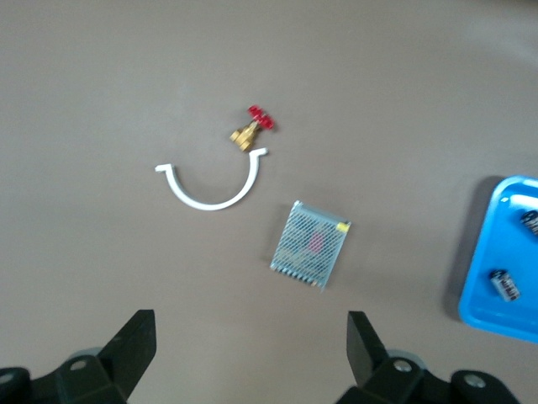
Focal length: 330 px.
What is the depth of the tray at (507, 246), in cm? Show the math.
Real size ≈ 25.0 cm
Edge pixels: (498, 185), (498, 332)
Size in the image = 332 - 185 = 147 px
Distance = focal length * real size / size in the image = 330 * 25.0 / 147 = 56.1 cm
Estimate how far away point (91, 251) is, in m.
0.628
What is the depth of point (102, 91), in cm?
59.7
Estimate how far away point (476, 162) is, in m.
0.553
